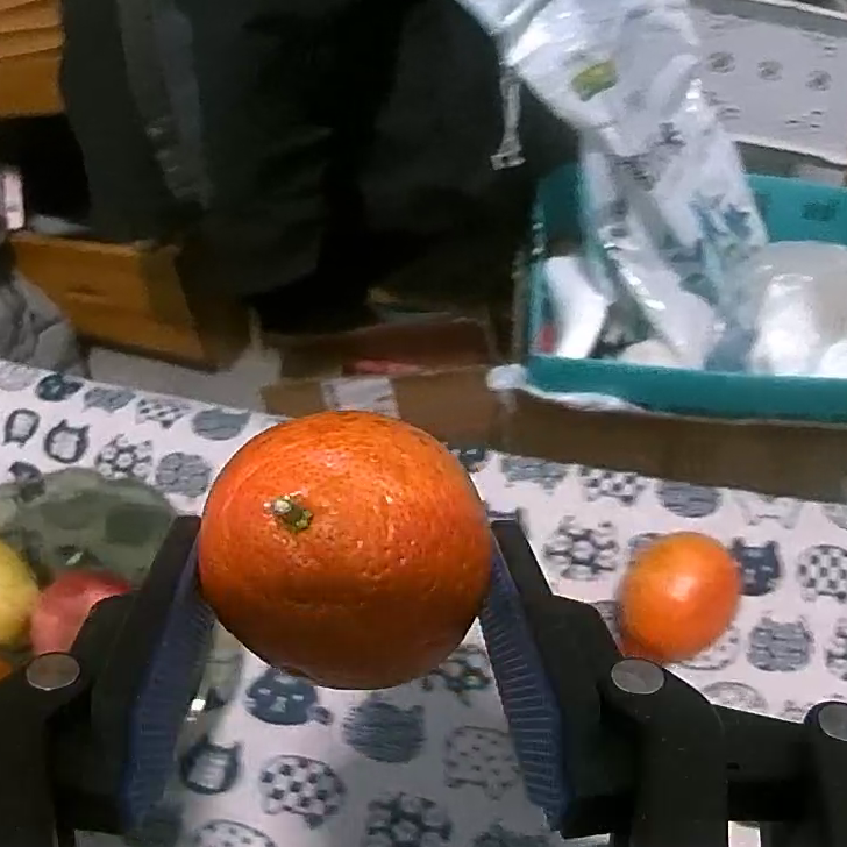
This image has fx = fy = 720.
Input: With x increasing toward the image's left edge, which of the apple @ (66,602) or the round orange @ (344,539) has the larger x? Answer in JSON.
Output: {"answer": "the apple"}
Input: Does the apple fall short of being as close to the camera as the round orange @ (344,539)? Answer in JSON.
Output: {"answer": "yes"}
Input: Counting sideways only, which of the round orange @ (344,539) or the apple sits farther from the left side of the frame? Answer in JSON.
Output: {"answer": "the round orange"}
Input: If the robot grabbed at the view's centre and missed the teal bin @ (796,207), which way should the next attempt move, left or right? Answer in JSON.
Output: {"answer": "right"}
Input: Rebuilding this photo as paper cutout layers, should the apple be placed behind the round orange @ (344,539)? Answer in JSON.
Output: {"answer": "yes"}
